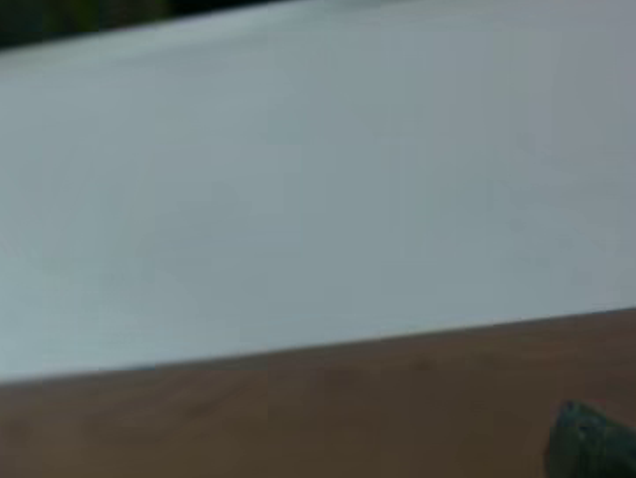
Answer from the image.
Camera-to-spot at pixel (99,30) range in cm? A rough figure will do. 61 cm
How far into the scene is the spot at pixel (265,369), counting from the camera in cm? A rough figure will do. 62 cm
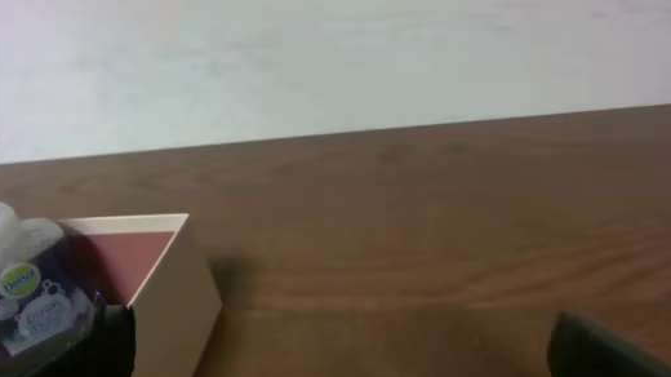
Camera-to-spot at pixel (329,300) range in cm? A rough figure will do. 34 cm
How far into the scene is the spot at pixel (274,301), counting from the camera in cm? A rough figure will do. 34 cm
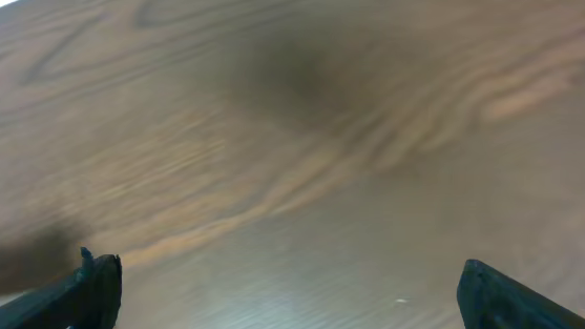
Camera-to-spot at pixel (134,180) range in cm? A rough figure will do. 34 cm
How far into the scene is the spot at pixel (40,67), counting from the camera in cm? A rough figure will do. 37 cm
